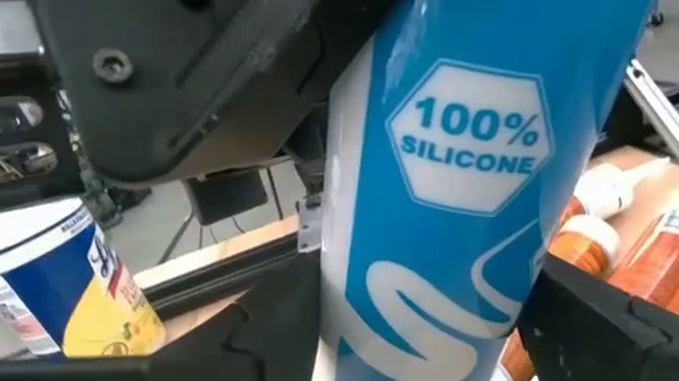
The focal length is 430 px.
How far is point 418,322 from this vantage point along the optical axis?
3.21 inches

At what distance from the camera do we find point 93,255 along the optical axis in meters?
0.444

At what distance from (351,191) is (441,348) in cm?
3.7

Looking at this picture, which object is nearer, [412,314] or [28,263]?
[412,314]

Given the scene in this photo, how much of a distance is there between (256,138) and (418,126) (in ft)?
0.090

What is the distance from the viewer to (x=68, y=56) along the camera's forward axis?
0.065 meters

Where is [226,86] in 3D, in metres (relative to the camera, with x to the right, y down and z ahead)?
(-0.016, -0.015, 0.064)

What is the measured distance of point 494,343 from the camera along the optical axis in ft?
0.285

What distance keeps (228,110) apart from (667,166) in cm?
54.2

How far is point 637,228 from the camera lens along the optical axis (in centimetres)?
37.9

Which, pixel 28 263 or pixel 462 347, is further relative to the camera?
pixel 28 263

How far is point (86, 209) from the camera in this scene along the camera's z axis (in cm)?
46.3

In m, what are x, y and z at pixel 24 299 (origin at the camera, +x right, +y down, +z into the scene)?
(-0.286, 0.099, 0.412)

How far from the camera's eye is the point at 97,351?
0.446m

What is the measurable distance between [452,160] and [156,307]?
0.568 metres

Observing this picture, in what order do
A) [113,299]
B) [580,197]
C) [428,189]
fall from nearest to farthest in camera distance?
[428,189] < [580,197] < [113,299]

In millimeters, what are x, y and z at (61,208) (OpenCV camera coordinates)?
(-263, 17, 426)

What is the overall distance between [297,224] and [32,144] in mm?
571

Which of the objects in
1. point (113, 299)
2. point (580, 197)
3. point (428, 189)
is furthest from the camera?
point (113, 299)

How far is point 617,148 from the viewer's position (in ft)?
1.696

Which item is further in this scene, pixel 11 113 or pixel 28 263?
pixel 28 263

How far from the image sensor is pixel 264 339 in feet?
0.217

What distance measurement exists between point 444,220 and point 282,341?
34mm
